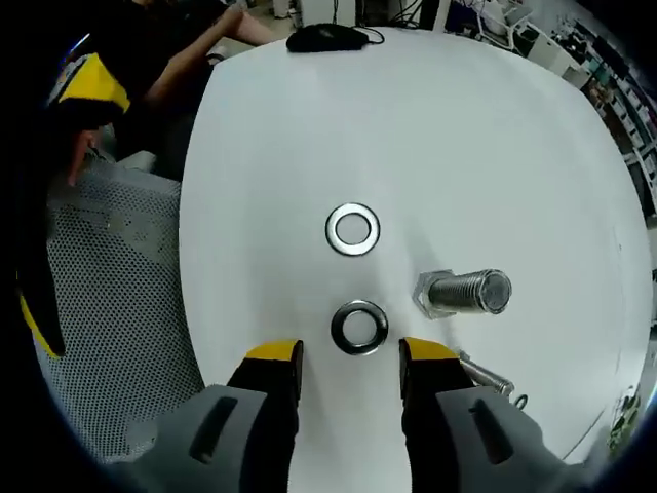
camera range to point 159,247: 15 centimetres
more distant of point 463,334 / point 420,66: point 420,66
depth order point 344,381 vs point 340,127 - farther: point 340,127
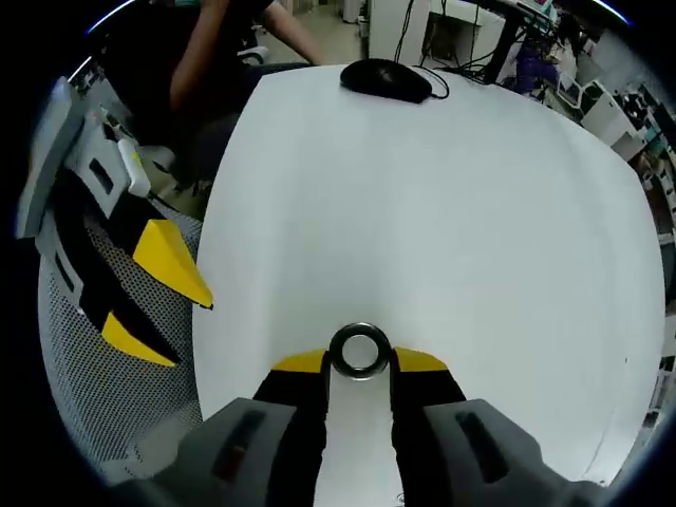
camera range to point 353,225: 17 centimetres
